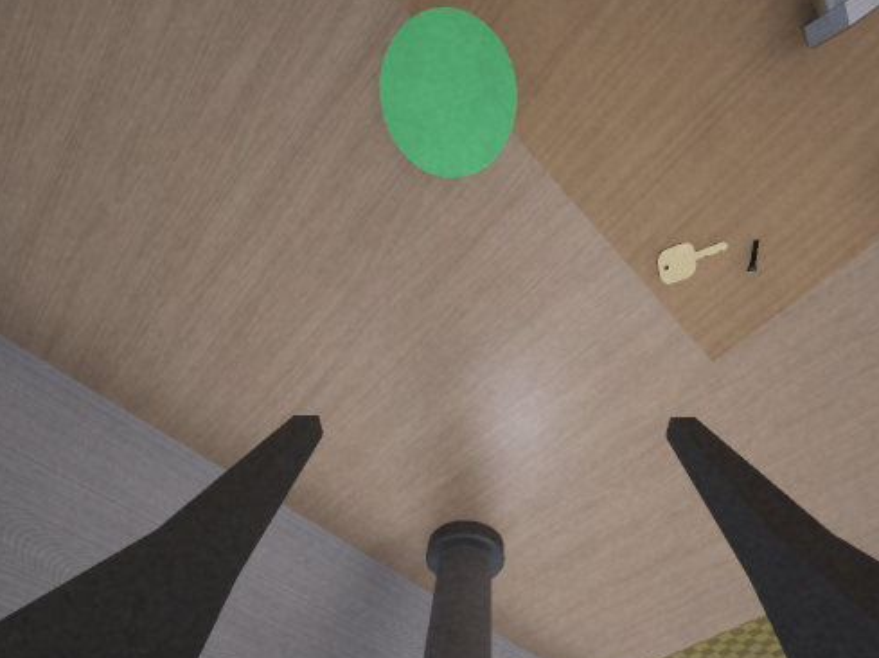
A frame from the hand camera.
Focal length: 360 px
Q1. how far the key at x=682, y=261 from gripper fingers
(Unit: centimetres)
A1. about 23.9 cm

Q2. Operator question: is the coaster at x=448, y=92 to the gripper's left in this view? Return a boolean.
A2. true

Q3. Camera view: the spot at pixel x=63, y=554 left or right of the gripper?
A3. left

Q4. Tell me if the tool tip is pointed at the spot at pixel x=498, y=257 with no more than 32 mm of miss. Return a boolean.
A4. true

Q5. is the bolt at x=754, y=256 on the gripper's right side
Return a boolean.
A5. true

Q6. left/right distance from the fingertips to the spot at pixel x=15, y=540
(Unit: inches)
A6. left: 12.7 in

